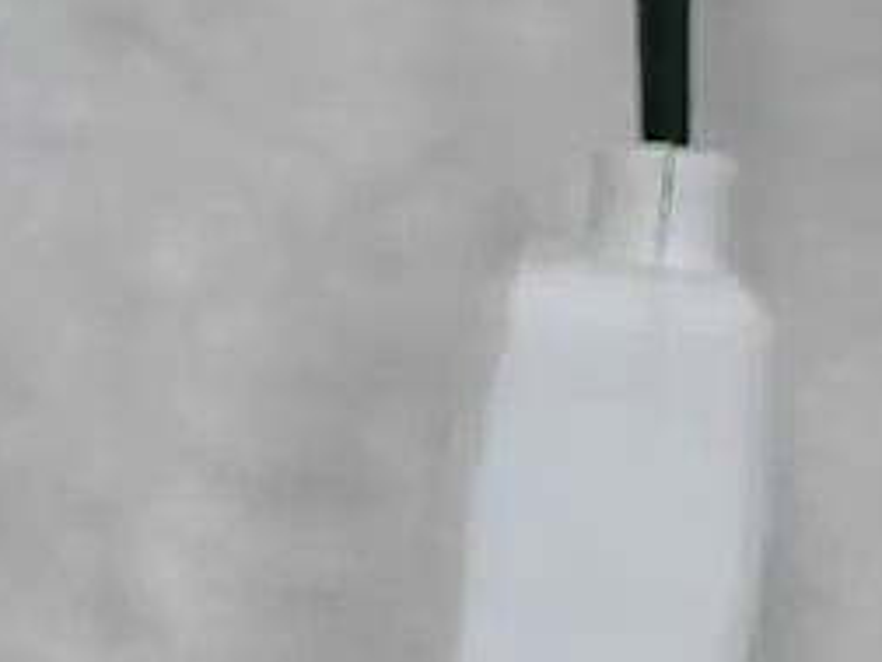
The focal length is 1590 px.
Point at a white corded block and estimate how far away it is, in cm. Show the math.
Position in the image: (610, 527)
Edge pixels: (464, 548), (762, 591)
Size in pixels = √((762 - 464)² + (591 - 548)²) = 301 px
Physical size ≈ 2.0 cm
Distance from the camera = focal length × physical size / size in pixels = 1590 × 2.0 / 301 = 10.6 cm
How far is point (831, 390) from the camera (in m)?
0.134
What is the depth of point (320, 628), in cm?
14.4
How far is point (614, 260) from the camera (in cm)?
10.8
